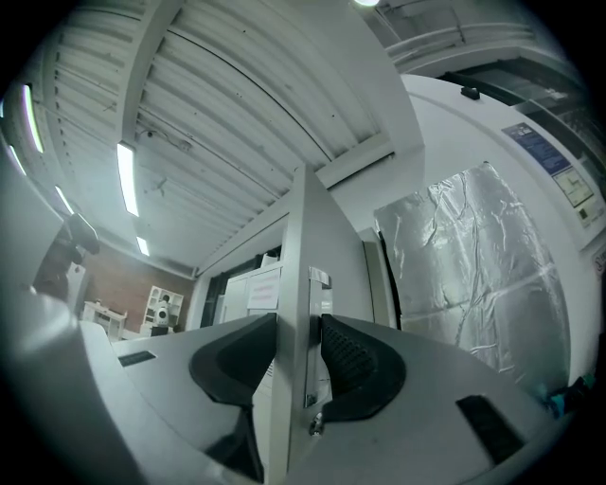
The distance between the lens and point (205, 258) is 334.0 centimetres.
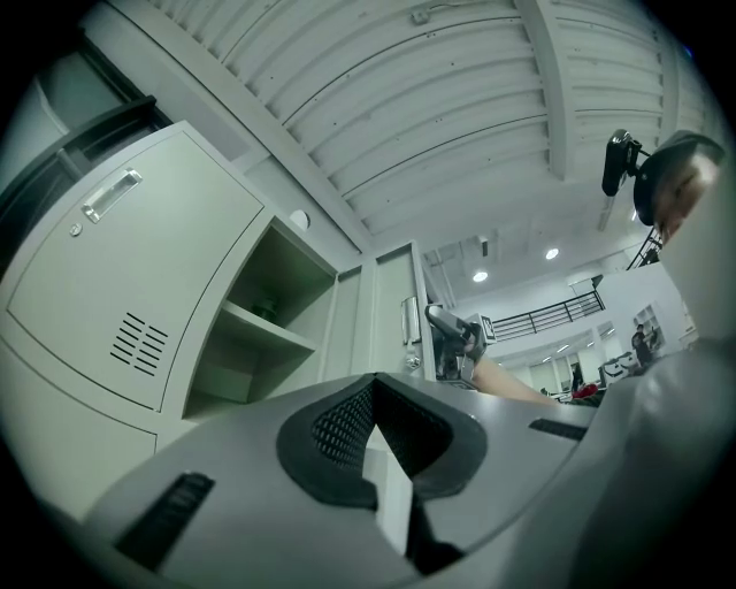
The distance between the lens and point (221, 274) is 24.0 centimetres.
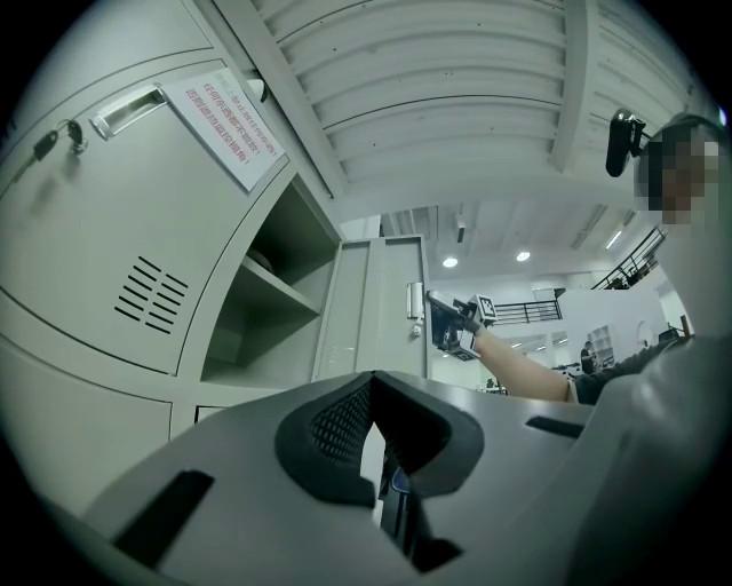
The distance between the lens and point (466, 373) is 578.8 centimetres.
